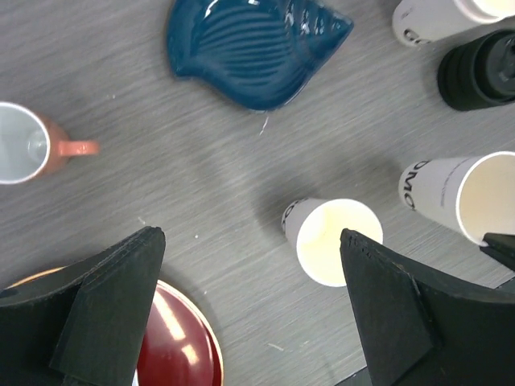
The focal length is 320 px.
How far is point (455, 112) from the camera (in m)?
0.439
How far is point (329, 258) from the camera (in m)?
0.358
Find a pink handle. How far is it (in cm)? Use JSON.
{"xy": [68, 148], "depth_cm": 28.7}
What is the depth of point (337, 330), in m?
0.440
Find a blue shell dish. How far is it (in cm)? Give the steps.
Pixel: (258, 50)
Edge pixels: (168, 55), (331, 55)
Apparent span = 331 - 168 = 163 px
True span ≈ 18.3 cm
Depth = focal length × true span / apparent span = 320 × 18.3 / 163 = 35.9 cm
